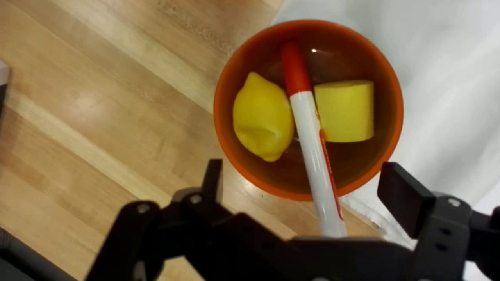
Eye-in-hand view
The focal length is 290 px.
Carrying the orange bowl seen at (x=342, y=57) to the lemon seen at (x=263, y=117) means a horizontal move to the left in the frame.
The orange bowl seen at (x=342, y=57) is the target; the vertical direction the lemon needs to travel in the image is up.
